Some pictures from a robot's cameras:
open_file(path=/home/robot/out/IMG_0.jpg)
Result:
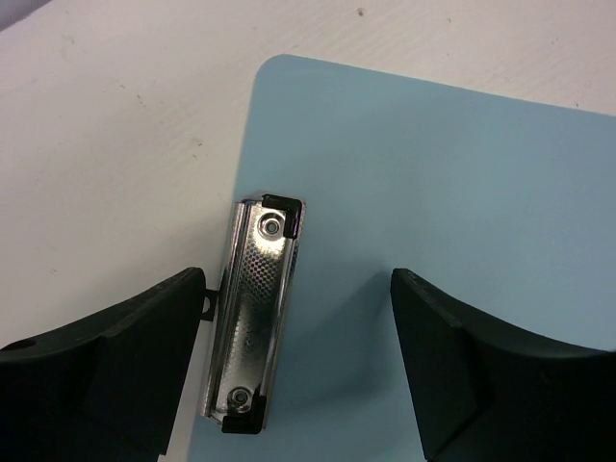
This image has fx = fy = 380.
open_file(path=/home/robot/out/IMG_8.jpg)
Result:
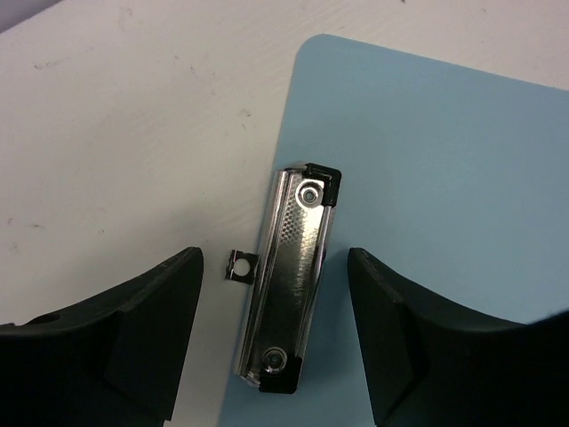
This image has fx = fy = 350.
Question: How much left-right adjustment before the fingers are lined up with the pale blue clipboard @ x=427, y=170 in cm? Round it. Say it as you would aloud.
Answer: Right: seven centimetres

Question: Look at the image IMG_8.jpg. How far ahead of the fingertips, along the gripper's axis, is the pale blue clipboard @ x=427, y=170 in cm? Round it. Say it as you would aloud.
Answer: Three centimetres

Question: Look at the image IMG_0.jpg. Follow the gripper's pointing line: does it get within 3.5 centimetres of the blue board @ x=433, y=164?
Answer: No

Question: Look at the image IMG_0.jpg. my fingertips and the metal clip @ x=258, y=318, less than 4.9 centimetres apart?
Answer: Yes

